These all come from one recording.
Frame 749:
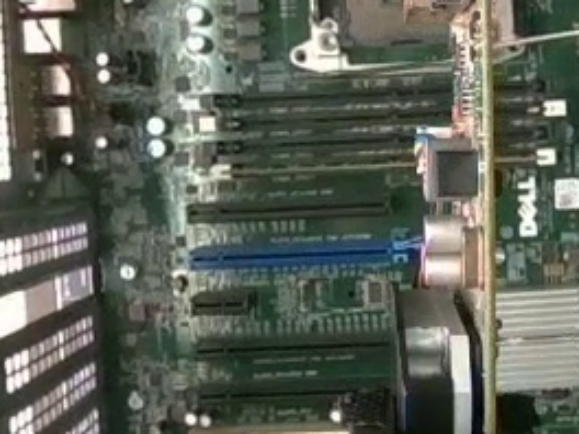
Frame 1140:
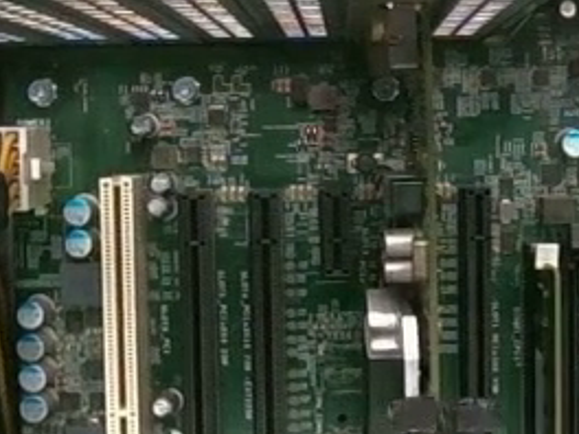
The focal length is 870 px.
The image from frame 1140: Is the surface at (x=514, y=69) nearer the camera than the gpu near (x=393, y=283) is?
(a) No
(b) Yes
(a)
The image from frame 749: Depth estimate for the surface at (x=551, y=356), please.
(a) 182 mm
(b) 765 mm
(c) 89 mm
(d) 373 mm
(d)
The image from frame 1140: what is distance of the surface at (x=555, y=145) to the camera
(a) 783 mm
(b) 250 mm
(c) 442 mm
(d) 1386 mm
(b)
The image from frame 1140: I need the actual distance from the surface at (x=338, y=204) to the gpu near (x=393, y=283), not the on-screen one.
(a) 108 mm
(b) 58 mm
(b)
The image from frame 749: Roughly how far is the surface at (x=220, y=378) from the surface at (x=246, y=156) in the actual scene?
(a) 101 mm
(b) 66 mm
(a)
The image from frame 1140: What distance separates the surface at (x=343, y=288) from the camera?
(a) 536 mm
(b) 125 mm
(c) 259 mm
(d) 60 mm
(c)
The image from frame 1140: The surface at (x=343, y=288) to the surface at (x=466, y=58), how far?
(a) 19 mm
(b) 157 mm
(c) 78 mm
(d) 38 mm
(c)
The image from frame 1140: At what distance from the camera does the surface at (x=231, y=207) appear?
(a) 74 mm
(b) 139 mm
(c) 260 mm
(c)
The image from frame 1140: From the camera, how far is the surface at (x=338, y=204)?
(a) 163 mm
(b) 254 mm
(b)
